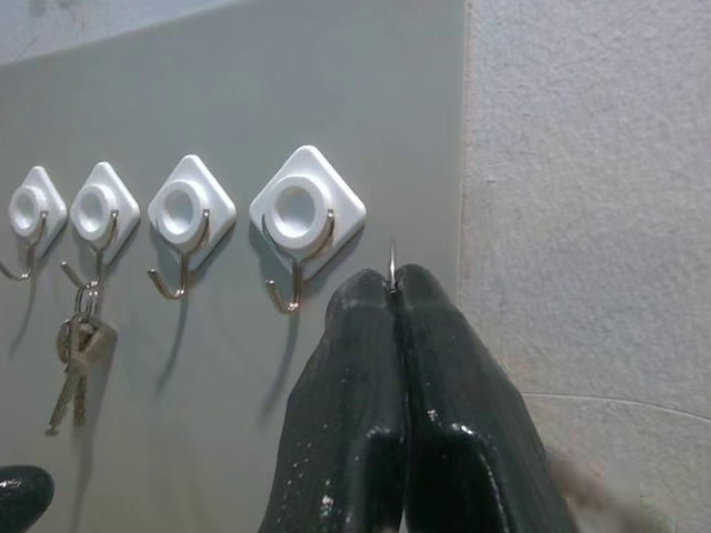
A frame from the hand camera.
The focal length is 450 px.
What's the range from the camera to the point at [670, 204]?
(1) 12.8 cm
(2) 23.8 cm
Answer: 1
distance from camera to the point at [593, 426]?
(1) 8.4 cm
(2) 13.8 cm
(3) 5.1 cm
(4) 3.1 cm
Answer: 2
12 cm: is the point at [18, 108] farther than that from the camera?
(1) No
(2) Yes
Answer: 2
